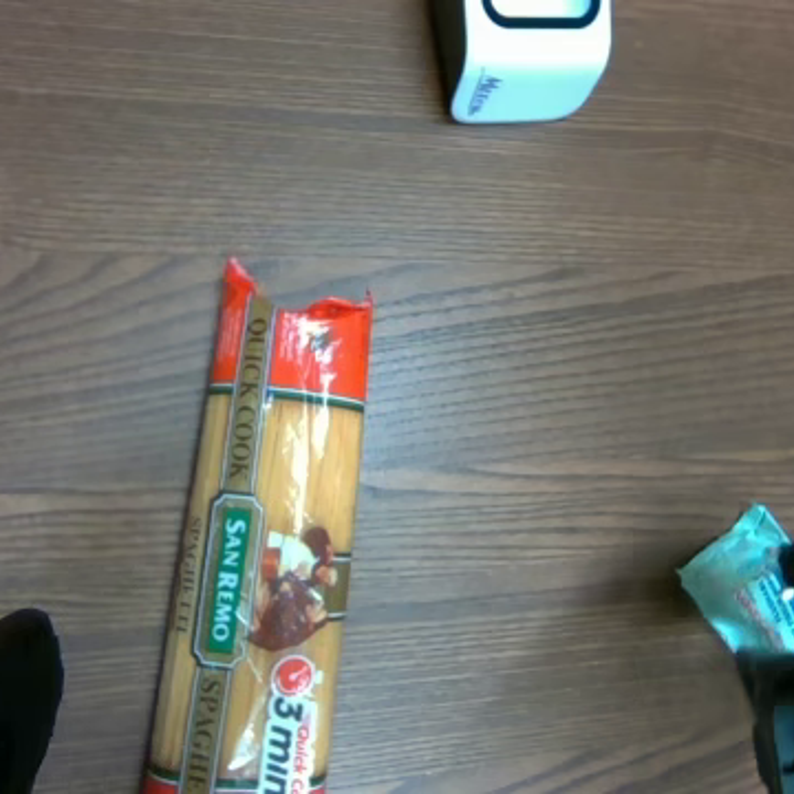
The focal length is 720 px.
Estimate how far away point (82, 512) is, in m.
0.35
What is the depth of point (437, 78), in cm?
44.4
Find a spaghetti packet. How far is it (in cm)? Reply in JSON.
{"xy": [241, 724], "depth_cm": 32.5}
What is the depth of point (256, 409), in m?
0.36
